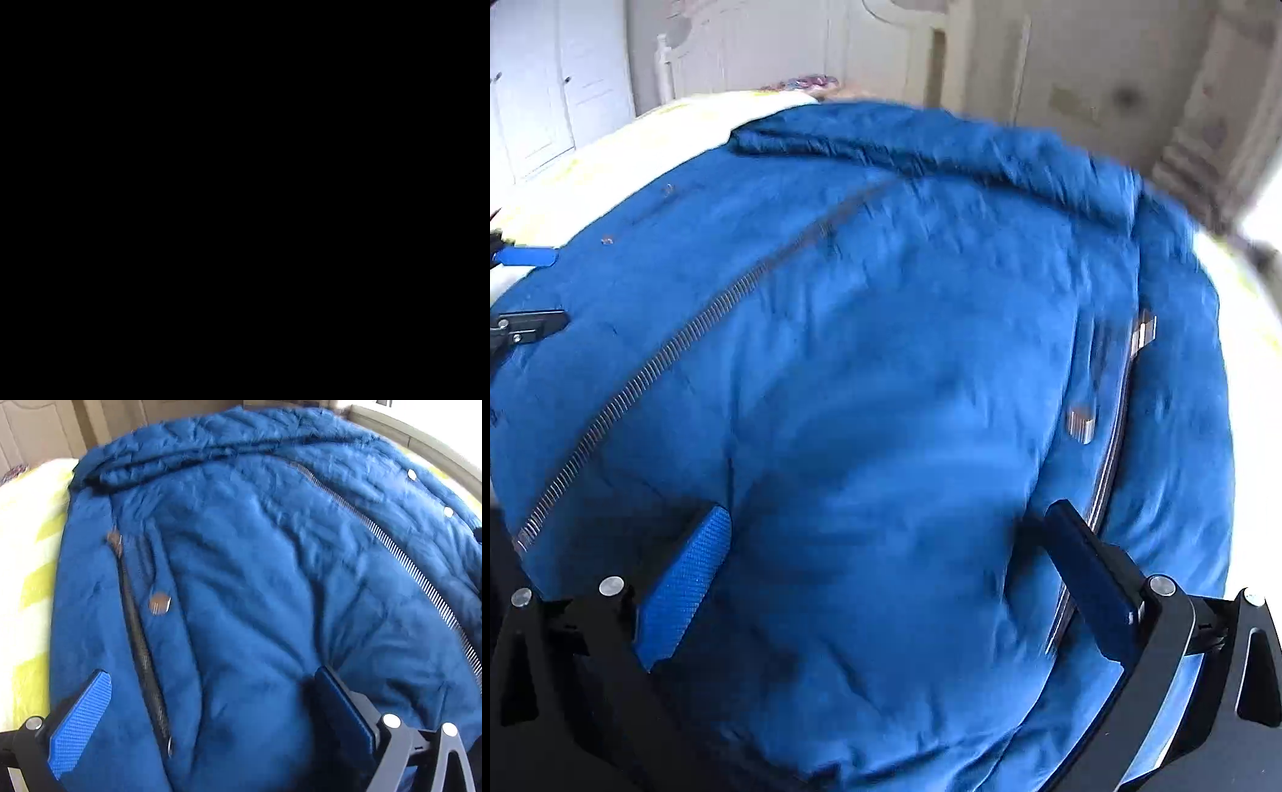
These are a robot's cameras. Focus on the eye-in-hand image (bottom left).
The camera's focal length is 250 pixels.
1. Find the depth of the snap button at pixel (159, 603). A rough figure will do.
13 cm.
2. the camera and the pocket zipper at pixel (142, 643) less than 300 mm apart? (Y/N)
Y
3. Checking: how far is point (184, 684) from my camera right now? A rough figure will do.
11 cm or so.
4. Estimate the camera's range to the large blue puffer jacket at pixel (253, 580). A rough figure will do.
The large blue puffer jacket at pixel (253, 580) sits about 14 cm away.
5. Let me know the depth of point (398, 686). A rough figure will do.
9 cm or so.
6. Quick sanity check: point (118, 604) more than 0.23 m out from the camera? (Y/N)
N
